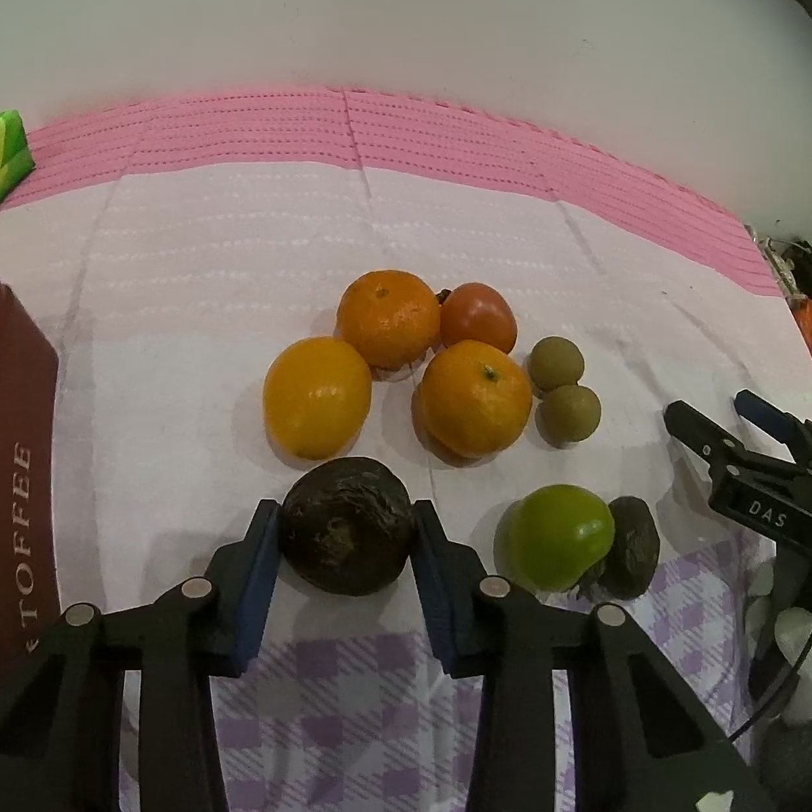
Rotate this picture by 180°. Which side is the red tomato at (474,310) on relative to the dark round fruit at (347,519), left or right?
A. left B. right

A

To guard the red tomato at (474,310) against a sideways collision with the dark round fruit at (347,519), on which side of the red tomato at (474,310) should a bumper go, left or right?
A. left B. right

A

